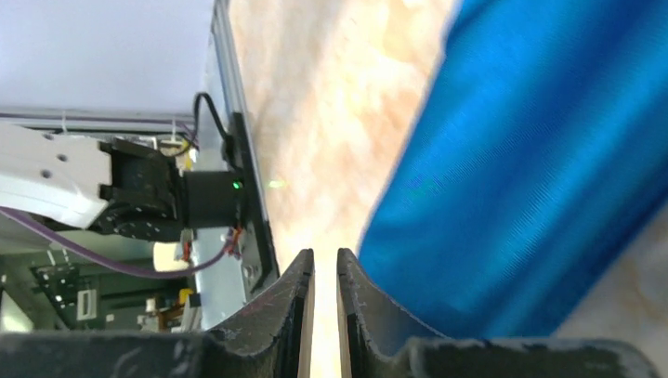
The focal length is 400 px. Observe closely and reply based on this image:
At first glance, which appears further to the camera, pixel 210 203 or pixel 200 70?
pixel 200 70

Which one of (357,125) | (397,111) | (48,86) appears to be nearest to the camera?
(397,111)

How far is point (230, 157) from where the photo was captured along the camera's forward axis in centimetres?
46.1

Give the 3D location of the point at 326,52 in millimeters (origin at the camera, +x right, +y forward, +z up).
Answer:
(-5, 256, 86)

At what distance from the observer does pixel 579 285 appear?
108mm

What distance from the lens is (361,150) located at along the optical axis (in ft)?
0.720

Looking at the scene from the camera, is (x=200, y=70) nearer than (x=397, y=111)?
No

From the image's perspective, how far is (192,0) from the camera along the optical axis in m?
0.567

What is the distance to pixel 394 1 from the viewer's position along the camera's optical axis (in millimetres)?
187

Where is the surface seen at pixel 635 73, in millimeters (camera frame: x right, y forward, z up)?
(69, 92, 26)

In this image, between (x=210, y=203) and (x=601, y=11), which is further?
(x=210, y=203)

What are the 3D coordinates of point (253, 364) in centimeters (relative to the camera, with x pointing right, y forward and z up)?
(-0.9, 4.2, -1.8)

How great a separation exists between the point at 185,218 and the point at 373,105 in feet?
0.869

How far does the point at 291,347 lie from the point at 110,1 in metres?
0.612

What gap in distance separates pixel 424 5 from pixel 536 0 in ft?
0.221

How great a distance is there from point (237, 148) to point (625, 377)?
43.7 centimetres

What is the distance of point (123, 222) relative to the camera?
1.190ft

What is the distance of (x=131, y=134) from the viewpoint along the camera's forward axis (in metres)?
0.728

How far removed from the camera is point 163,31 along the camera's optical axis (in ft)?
1.948

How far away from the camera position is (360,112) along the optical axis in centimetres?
21.8

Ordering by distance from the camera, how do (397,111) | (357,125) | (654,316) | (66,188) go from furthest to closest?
(66,188), (357,125), (397,111), (654,316)

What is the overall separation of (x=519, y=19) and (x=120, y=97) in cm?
70.4

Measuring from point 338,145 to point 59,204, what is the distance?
25.2 centimetres
